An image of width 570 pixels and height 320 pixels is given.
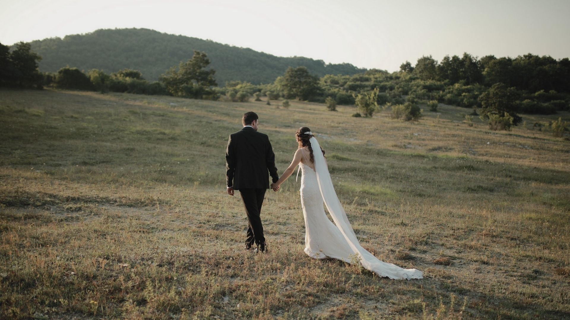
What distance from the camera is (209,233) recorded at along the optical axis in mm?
7555

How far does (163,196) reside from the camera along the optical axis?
10.8 metres

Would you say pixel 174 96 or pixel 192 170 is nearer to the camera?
pixel 192 170

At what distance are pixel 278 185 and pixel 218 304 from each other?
2.56m

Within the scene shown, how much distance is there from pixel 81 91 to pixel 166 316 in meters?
50.5

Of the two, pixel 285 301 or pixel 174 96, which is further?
pixel 174 96

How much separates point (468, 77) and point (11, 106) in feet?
265

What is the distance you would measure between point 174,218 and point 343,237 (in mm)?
4688

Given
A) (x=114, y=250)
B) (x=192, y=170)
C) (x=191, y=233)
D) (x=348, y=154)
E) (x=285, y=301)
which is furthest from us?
(x=348, y=154)

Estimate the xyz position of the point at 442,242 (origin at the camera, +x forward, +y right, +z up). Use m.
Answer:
(7.65, 3.50, -1.83)

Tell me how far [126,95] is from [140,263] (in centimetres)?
4437

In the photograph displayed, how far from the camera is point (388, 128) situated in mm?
31797

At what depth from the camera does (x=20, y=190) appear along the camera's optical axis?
32.3ft

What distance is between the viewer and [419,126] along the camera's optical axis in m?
32.4

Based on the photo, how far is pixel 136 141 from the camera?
66.4 ft

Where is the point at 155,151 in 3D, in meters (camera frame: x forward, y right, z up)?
(17.91, -6.76, 0.44)

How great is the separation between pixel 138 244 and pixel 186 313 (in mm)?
2931

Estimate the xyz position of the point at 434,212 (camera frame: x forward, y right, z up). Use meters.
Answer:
(10.09, 4.40, -1.55)

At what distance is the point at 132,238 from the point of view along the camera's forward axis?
22.3ft

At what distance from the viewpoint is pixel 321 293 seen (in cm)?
482

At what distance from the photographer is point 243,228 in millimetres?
8328

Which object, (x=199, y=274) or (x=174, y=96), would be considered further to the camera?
(x=174, y=96)

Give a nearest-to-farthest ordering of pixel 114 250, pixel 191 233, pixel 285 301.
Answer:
1. pixel 285 301
2. pixel 114 250
3. pixel 191 233
